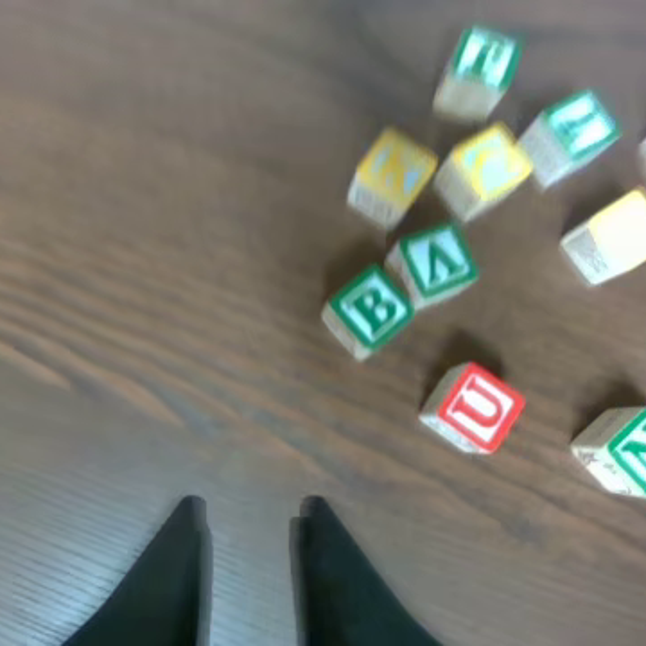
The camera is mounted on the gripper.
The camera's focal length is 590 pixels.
(1) lateral delta fingertips to the block at (471, 410)
A. right: 100 mm
B. left: 100 mm
Solution: A.
(2) how much further forward from the fingertips to the block at (471, 410)
A. 145 mm
B. 100 mm
Solution: A.
